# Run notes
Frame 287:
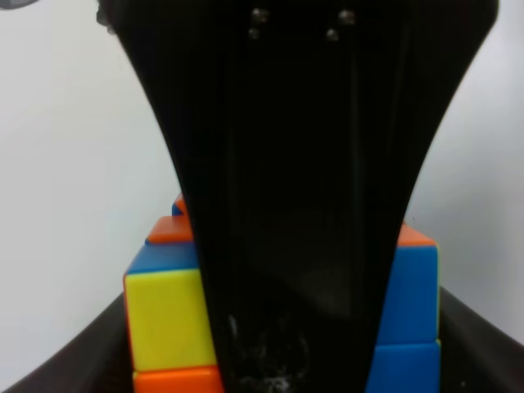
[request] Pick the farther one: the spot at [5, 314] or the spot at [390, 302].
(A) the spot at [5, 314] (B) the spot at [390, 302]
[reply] A
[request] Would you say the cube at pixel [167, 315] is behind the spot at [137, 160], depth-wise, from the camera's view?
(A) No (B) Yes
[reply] A
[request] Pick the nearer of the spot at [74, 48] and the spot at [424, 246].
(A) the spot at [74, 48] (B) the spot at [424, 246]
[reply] B
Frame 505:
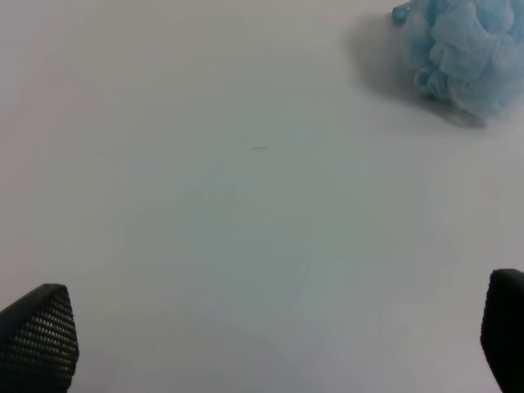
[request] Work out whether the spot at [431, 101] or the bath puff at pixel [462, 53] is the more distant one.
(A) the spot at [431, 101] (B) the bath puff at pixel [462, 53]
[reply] A
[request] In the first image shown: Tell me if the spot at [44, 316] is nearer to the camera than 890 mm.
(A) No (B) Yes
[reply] B
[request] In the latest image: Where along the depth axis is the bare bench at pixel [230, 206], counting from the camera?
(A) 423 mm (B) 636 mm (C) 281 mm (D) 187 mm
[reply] A
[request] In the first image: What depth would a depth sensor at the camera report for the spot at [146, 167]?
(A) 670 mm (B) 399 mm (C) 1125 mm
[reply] B
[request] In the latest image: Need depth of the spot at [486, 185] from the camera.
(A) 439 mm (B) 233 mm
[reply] A
